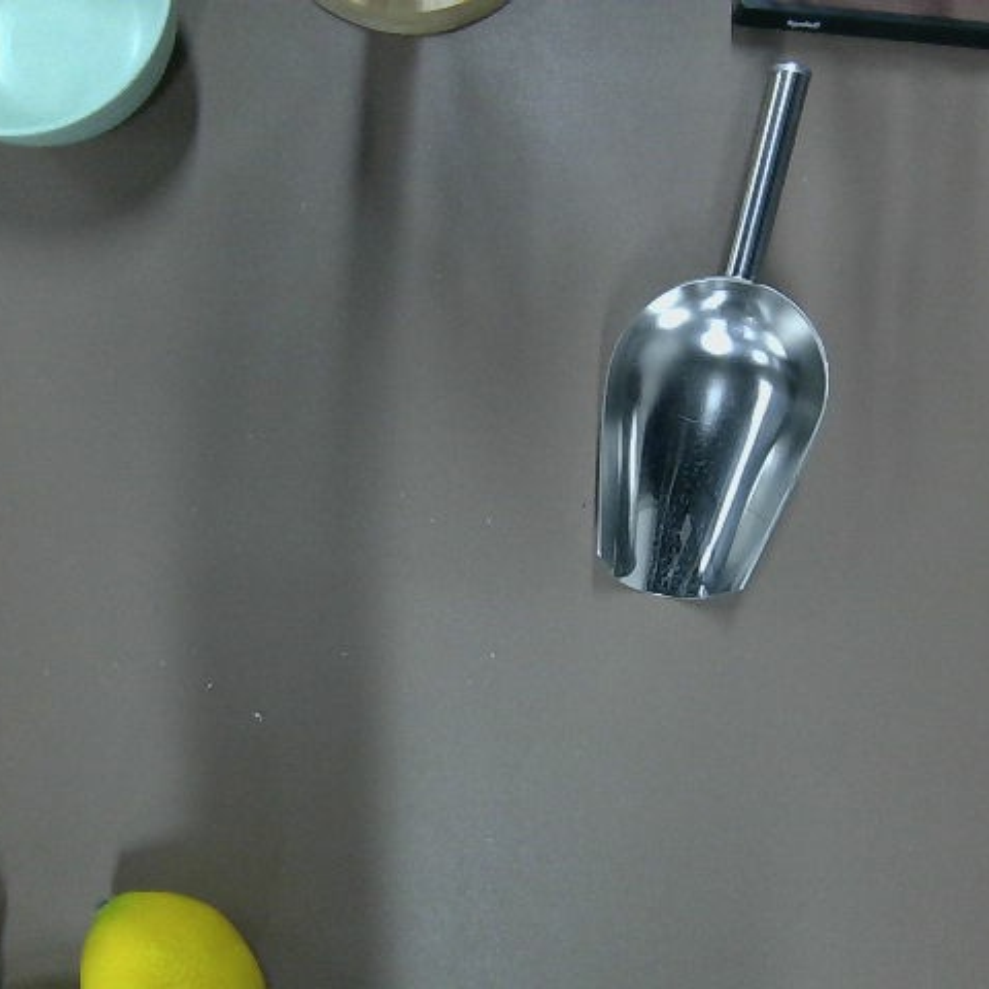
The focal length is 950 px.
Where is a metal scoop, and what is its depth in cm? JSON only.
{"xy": [715, 386], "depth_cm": 43.4}
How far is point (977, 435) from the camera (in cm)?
46.5
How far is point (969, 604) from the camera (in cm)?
46.2
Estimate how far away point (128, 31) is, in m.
0.454
